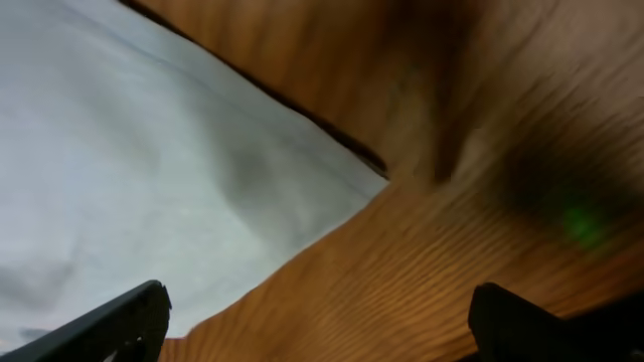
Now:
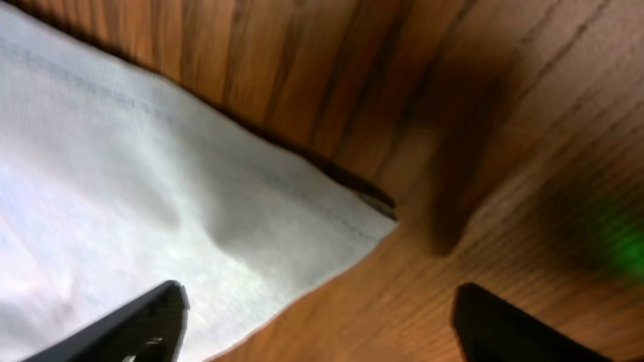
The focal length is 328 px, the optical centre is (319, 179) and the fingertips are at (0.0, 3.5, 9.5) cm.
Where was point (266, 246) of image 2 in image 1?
[268, 205]
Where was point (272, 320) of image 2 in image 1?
[266, 281]
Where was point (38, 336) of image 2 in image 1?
[33, 300]
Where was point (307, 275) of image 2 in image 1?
[305, 233]
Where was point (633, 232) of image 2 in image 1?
[574, 193]
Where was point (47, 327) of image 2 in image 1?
[45, 289]
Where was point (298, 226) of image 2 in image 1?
[300, 186]
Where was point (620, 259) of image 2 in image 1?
[564, 219]
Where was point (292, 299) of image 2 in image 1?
[287, 258]
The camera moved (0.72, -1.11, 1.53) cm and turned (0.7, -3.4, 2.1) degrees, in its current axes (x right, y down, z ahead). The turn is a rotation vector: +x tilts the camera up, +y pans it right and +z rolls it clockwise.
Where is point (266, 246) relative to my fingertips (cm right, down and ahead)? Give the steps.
Match in image 1: (268, 205)
Lens distortion: small
Corrected for the turn = (268, 205) rotated by (-0.7, 3.4, -2.1) degrees = (289, 210)
Disparity in y = 210 - 246 = -36 px
Pixels from centre = 210 - 179 = 31 px
Depth = (focal length * move down - pixels from centre * move ahead) / disparity = (328 * (-1.11) - 31 * 1.53) / (-36) = (-364.08 - 47.43) / (-36) = -411.51 / (-36) = 11.4 cm
Right of the camera = (x - centre x) * depth / focal length = (266 - 319) * 11.4 / 328 = -1.8 cm
Down from the camera = (y - centre y) * depth / focal length = (246 - 179) * 11.4 / 328 = 2.3 cm
From the fingertips = (right, down, depth) - fingertips = (-1.8, 2.3, 11.4) - (0.0, 3.5, 9.5) = (-1.8, -1.2, 1.9) cm
Would closing now pinch that exact spot? no
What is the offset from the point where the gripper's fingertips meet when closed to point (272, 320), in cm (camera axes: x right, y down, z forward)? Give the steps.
Match in image 1: (266, 281)
Lens distortion: small
Corrected for the turn = (266, 281) rotated by (-0.7, 3.4, -2.1) degrees = (289, 286)
Disparity in y = 286 - 320 = -34 px
Pixels from centre = 286 - 179 = 107 px
Depth = (focal length * move down - pixels from centre * move ahead) / disparity = (328 * (-1.11) - 107 * 1.53) / (-34) = (-364.08 - 163.71) / (-34) = -527.79 / (-34) = 15.5 cm
Right of the camera = (x - centre x) * depth / focal length = (272 - 319) * 15.5 / 328 = -2.2 cm
Down from the camera = (y - centre y) * depth / focal length = (320 - 179) * 15.5 / 328 = 6.7 cm
From the fingertips = (right, down, depth) - fingertips = (-2.2, 6.7, 15.5) - (0.0, 3.5, 9.5) = (-2.2, 3.2, 6.0) cm
Would closing now pinch that exact spot? no
